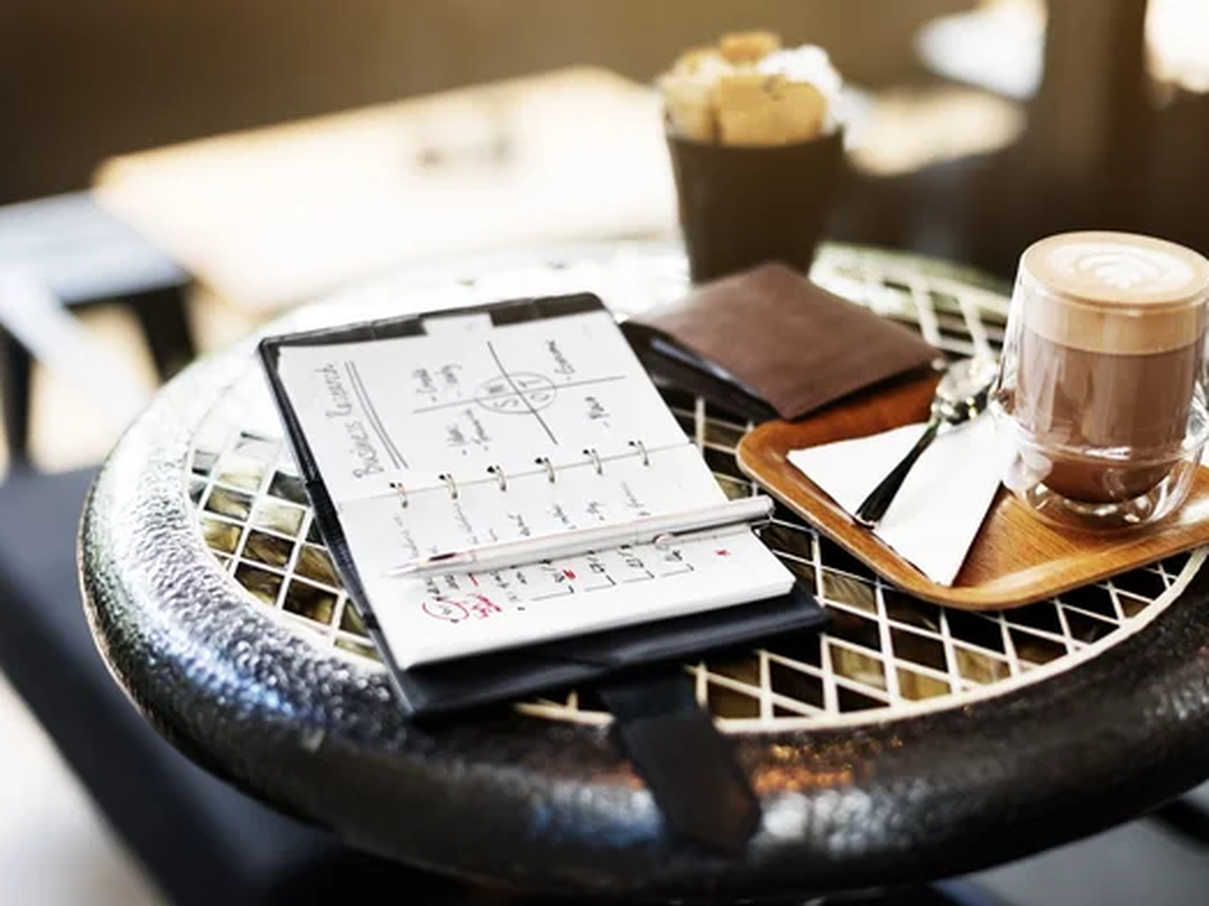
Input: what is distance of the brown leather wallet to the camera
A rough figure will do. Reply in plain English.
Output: Looking through the camera, the brown leather wallet is about 37 inches away.
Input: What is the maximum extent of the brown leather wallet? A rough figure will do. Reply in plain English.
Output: From one end to the other, the brown leather wallet is roughly 5 inches.
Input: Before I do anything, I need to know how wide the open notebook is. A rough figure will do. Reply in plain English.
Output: Edge to edge, the open notebook spans 6 inches.
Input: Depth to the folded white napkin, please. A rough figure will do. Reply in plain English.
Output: The distance from the camera to the folded white napkin is 33 inches.
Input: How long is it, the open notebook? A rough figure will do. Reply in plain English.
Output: Measured end to end, the open notebook is approximately 8 inches.
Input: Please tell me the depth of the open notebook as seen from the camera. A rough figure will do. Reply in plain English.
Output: In this image, the depth of the open notebook is roughly 33 inches.
